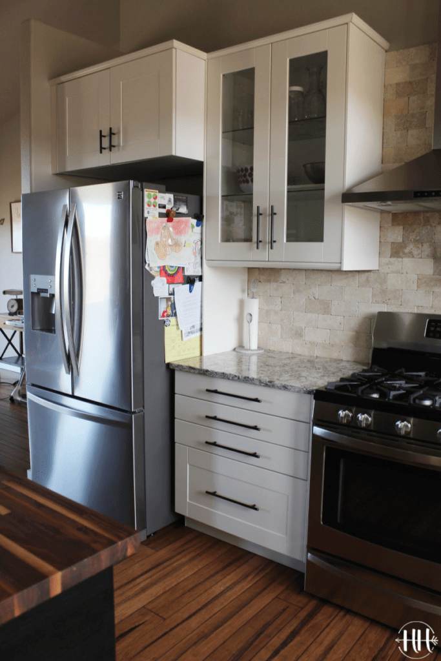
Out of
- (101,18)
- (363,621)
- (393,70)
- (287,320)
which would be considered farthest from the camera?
(101,18)

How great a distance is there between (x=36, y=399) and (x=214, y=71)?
2012 mm

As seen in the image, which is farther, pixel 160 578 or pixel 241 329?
pixel 241 329

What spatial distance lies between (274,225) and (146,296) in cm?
69

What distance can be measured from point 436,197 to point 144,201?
1.28 metres

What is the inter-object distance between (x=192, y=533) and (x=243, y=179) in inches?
71.2

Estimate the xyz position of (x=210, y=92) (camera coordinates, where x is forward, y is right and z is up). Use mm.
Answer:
(2773, -48, 1190)

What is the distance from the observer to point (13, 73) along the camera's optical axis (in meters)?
5.50

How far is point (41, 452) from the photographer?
320cm

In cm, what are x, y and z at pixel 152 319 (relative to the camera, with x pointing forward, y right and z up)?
(268, -33, 5)

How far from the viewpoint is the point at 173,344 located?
2.80 m

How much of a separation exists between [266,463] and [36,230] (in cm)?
175

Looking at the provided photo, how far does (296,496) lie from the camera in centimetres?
237

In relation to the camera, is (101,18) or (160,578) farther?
(101,18)

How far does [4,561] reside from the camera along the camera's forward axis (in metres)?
1.03

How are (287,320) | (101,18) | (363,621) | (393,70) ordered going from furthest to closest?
1. (101,18)
2. (287,320)
3. (393,70)
4. (363,621)

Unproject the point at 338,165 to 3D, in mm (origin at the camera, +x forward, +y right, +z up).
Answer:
(2418, 513, 720)

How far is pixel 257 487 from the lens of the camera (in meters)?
2.51

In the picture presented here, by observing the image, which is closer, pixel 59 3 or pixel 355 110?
pixel 355 110

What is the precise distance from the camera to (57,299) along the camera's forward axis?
2.84m

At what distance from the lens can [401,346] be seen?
8.55 ft

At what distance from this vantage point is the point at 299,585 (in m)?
2.40

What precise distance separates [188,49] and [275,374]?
1.62 meters
